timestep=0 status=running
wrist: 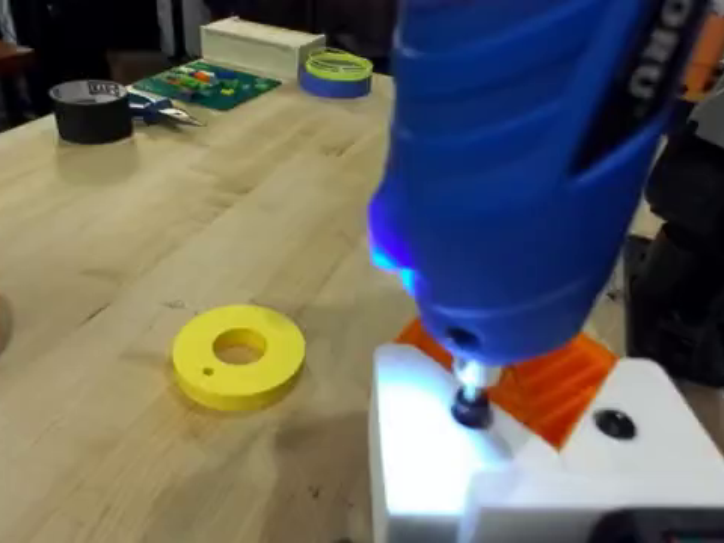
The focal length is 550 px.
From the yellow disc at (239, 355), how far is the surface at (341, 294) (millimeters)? 109 mm
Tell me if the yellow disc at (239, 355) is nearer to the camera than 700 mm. Yes
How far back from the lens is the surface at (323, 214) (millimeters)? 561 mm
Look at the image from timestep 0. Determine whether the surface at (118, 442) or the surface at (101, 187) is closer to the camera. The surface at (118, 442)
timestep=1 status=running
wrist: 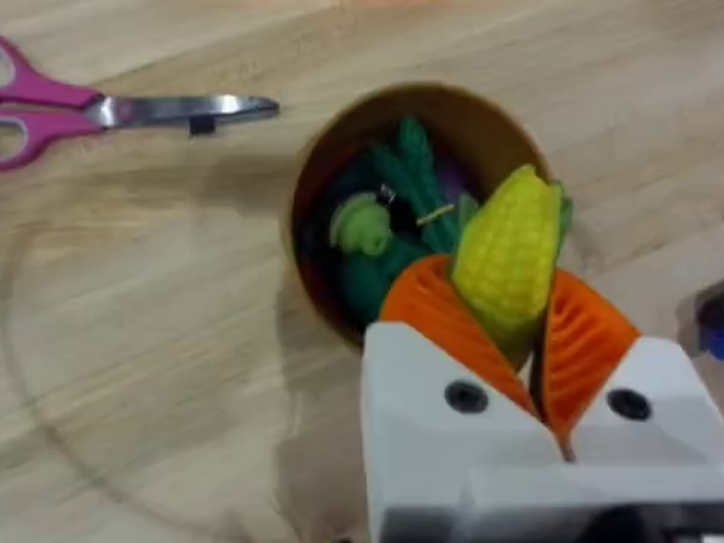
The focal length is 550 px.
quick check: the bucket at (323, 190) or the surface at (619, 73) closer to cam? The bucket at (323, 190)
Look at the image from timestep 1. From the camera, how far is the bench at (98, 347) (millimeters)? 334 mm
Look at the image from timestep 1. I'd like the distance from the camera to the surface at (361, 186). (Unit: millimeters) 324 mm
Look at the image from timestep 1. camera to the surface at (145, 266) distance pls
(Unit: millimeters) 344 mm
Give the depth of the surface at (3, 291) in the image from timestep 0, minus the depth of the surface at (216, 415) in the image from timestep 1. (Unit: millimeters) 73 mm
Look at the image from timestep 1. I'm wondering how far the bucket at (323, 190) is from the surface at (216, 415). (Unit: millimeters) 155 mm
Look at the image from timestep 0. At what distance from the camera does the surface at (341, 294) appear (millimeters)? 457 mm
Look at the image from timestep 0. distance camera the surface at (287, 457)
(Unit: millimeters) 323 mm
